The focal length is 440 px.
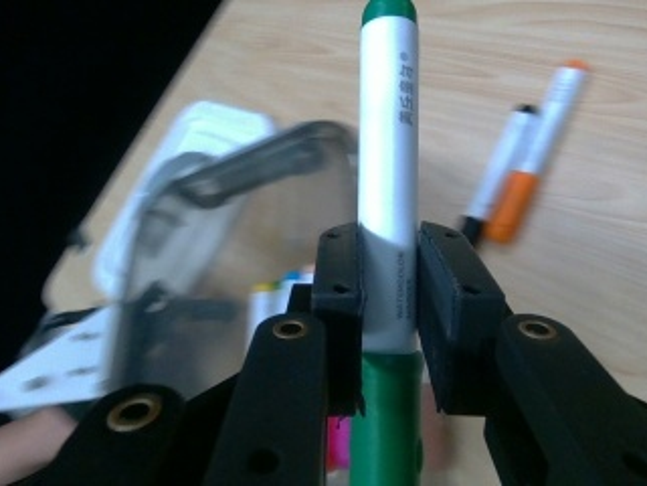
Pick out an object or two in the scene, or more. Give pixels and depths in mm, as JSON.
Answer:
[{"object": "green marker", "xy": [387, 191], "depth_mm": 96}]

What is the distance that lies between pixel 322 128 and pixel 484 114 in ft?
0.525

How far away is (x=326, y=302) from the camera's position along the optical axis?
75 millimetres

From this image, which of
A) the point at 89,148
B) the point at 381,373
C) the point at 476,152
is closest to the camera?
the point at 381,373

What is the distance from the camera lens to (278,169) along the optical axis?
0.249 m

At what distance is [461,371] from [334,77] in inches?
15.35

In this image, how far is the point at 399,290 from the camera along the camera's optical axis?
0.311 feet

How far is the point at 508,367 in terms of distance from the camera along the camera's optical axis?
0.210ft

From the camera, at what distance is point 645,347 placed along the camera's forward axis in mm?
220

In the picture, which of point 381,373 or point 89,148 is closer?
point 381,373

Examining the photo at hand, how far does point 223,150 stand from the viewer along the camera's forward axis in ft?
1.505

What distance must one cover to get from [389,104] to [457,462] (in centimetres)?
22.9

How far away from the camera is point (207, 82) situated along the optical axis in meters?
0.541

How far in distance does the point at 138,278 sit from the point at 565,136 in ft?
0.941

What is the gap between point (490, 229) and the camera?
27.2 cm

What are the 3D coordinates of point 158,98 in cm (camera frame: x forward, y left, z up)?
(67.6, 24.8, 21.9)

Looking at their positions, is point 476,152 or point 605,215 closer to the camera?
point 605,215

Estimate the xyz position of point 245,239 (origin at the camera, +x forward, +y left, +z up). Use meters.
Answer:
(0.409, 0.071, 0.003)
